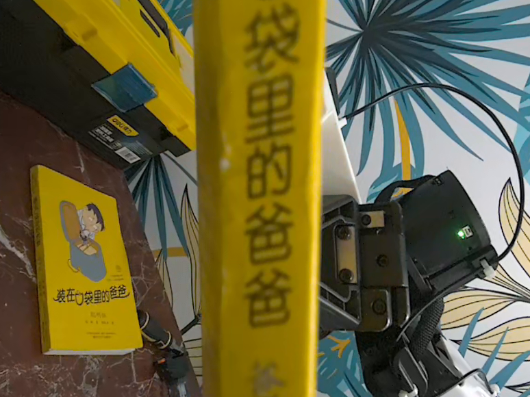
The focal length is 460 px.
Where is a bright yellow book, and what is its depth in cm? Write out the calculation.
Location: (84, 283)
Edges: (77, 182), (93, 354)
Span in the image = √((93 - 77)² + (354 - 182)²) = 173 px
Physical span ≈ 21.2 cm
Depth = focal length × physical span / span in the image = 460 × 21.2 / 173 = 56.4 cm
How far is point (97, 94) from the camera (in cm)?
59.7
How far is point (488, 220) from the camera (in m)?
0.713
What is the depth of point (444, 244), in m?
0.312
